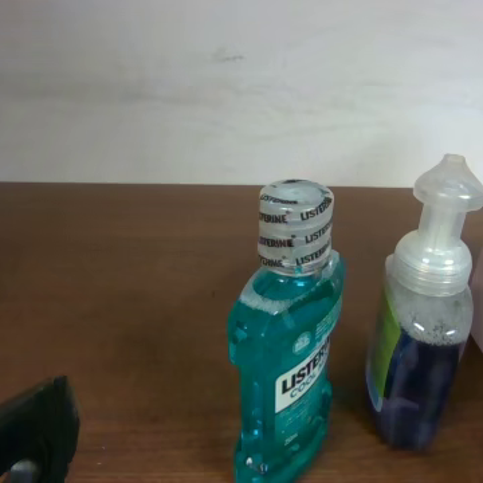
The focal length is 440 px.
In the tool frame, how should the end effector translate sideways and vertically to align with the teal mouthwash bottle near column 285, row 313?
Left 0.2 cm, then down 3.4 cm

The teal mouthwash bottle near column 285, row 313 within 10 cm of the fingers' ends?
Yes

